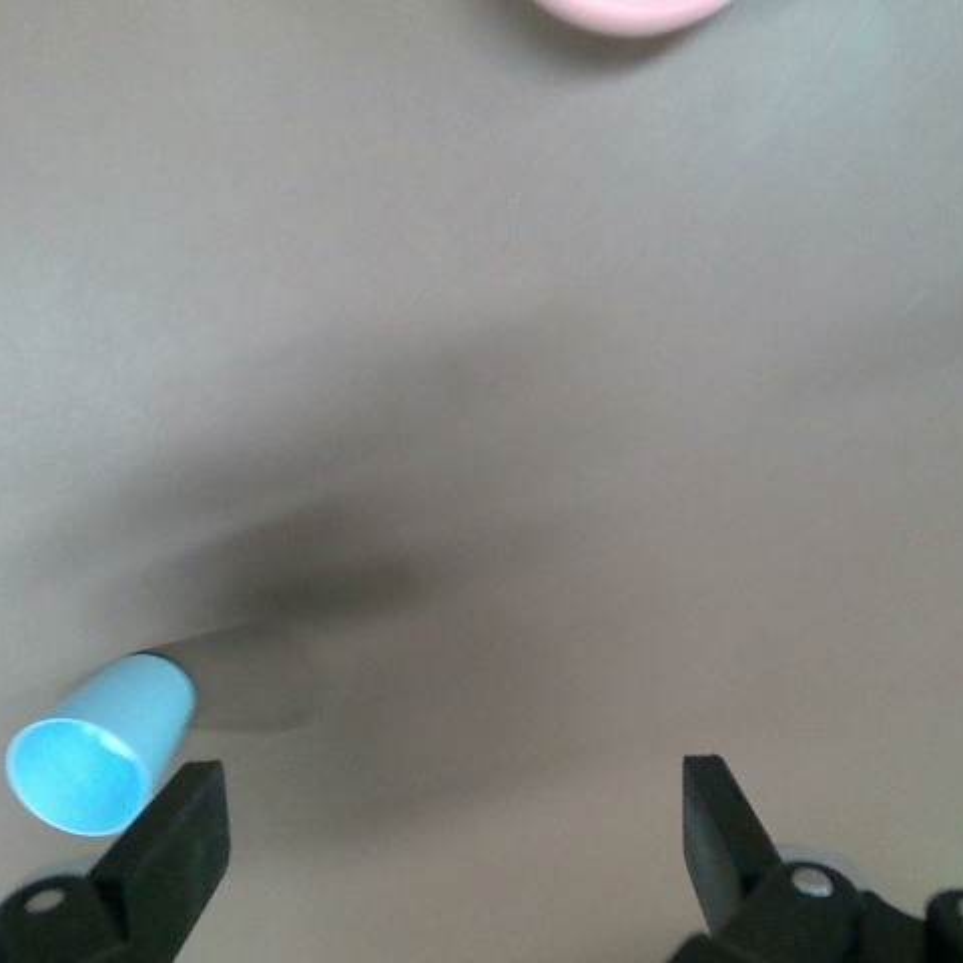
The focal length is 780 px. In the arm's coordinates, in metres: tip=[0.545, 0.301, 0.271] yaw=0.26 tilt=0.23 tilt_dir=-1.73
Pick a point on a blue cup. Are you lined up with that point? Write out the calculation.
Blue cup: pixel (85, 767)
Where the gripper would land: (532, 432)
Offset right in the picture ≈ -0.236 m
Offset up in the picture ≈ -0.165 m
Picture right, in the arm's axes = (cos(yaw), sin(yaw)) = (cos(0.26), sin(0.26)) = (0.966, 0.257)
Picture up, in the arm's axes = (-sin(yaw), cos(yaw)) = (-0.257, 0.966)
Move = offset right · picture right + offset up · picture up = -0.236 · (0.966, 0.257) + (-0.165) · (-0.257, 0.966) = (-0.186, -0.220) m
New position = tip + move = (0.545, 0.301) + (-0.186, -0.220) = (0.359, 0.081) m
Length of the move = √((-0.186)² + (-0.220)²) = 0.288 m
Lined up (within 0.02 m)? 0.288 ≥ 0.02, so no
